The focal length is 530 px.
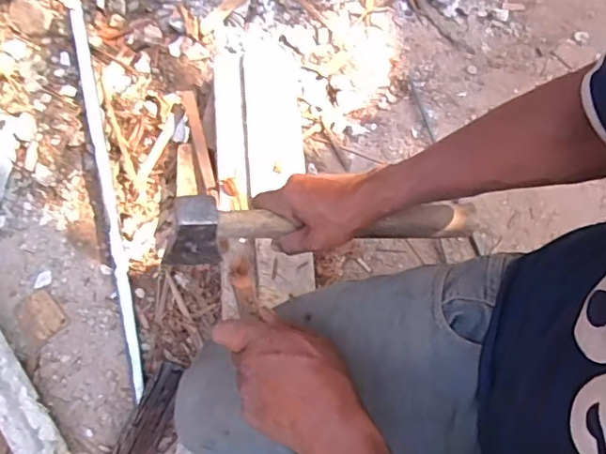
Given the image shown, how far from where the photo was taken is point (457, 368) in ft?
1.46

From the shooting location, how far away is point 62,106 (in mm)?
820

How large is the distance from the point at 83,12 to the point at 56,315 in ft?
1.58

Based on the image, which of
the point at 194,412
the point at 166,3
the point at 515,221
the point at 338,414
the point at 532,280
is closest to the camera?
the point at 338,414

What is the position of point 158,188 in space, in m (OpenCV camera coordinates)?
(-0.212, -0.057, 0.782)

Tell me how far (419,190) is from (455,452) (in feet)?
0.73

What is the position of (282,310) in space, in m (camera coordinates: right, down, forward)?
(-0.021, 0.086, 0.553)

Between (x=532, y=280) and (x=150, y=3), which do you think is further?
(x=150, y=3)

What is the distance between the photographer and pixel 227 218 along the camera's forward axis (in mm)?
509

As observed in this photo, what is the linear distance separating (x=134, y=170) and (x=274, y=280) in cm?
27.8

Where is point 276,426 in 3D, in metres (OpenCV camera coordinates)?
(-0.020, 0.150, 0.402)

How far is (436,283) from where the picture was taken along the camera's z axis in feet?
1.59

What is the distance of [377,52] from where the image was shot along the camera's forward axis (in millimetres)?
869

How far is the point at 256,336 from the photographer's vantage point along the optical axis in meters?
0.41

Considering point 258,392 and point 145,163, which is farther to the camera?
point 145,163

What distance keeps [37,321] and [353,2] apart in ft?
2.28

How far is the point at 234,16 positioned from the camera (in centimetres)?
86.4

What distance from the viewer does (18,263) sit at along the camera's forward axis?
0.77 metres

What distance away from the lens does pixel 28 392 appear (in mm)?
678

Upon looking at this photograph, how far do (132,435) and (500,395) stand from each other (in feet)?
1.49

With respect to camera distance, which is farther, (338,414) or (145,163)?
(145,163)

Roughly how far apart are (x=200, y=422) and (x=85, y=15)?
2.225ft

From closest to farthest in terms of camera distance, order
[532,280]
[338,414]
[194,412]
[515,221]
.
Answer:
1. [338,414]
2. [532,280]
3. [194,412]
4. [515,221]
